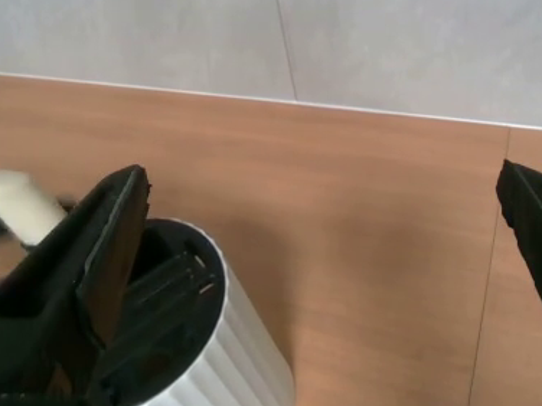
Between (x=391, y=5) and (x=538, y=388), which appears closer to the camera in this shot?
(x=538, y=388)

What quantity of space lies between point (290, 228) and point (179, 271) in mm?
295

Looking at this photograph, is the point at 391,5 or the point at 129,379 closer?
the point at 129,379

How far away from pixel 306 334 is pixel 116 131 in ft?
1.729

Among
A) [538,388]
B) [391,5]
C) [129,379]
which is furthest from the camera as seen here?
[391,5]

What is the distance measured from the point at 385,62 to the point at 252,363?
0.473 m

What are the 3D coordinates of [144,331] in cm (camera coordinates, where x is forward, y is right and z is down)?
(30.0, -7.8, 8.0)

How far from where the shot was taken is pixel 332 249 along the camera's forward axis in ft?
1.857

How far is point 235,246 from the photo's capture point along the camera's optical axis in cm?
60.0

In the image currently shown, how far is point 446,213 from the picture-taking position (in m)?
0.567

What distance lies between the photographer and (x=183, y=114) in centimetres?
82.8

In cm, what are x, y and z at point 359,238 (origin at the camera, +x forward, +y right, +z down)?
(56.9, 10.7, 4.2)

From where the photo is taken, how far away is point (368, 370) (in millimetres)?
462

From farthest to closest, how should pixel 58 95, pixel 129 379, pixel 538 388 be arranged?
1. pixel 58 95
2. pixel 538 388
3. pixel 129 379

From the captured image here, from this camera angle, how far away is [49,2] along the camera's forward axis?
813mm

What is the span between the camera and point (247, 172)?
69.5cm

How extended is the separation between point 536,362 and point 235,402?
0.962 feet

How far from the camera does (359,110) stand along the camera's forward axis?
728 mm

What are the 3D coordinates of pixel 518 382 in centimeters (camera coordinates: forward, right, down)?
(42.5, 22.5, 16.3)

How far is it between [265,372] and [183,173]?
1.369 feet

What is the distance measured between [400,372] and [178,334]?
0.831 feet

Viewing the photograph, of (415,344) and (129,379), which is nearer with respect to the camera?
(129,379)

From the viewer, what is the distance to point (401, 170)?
627 millimetres
